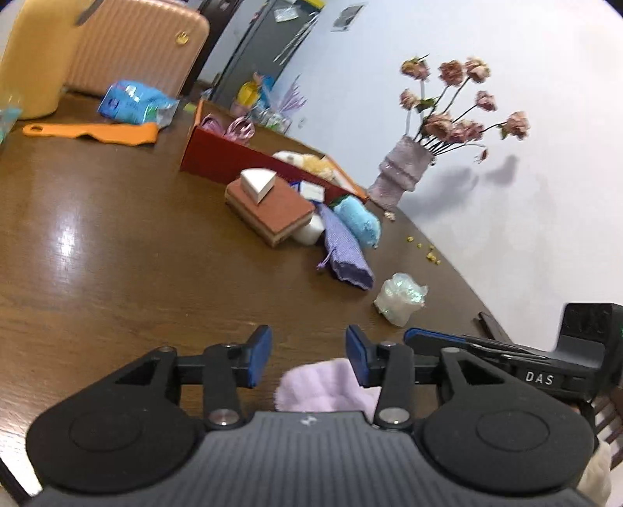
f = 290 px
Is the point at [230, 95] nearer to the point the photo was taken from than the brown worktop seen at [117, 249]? no
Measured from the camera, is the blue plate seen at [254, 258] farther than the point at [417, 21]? The camera can't see the blue plate from here.
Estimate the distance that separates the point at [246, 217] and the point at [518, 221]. 790 millimetres
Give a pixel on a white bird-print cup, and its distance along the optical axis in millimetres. I don't see any white bird-print cup in this image.
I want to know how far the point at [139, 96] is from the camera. 385 millimetres
